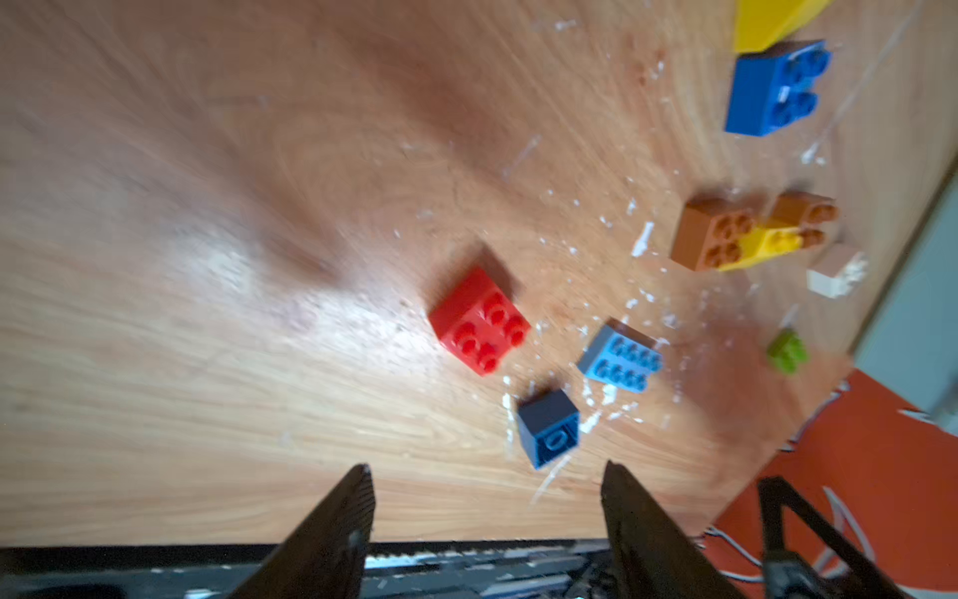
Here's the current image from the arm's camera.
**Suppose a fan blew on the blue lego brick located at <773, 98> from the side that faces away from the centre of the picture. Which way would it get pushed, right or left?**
Left.

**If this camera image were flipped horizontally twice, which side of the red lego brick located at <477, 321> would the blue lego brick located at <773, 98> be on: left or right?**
Right.

